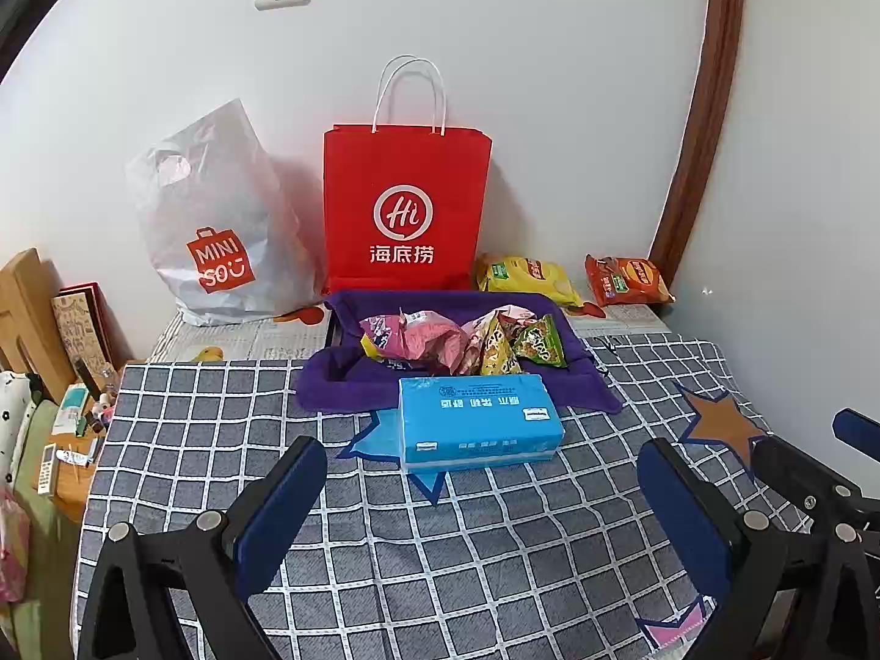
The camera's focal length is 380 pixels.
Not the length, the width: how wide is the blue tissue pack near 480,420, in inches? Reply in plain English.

The blue tissue pack near 480,420 measures 3.7 inches across.

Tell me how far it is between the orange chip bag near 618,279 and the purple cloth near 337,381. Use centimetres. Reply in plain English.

The distance from the orange chip bag near 618,279 to the purple cloth near 337,381 is 56.0 centimetres.

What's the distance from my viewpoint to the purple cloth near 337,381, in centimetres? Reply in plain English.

The range from the camera to the purple cloth near 337,381 is 38.2 centimetres.

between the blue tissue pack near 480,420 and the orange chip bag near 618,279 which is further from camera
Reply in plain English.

When the blue tissue pack near 480,420 and the orange chip bag near 618,279 are compared by camera distance, the farther is the orange chip bag.

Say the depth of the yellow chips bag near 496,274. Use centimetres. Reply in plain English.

Measured from the camera, the yellow chips bag near 496,274 is 62.3 centimetres away.

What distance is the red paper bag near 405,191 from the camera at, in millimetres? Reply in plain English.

The red paper bag near 405,191 has a depth from the camera of 485 millimetres.

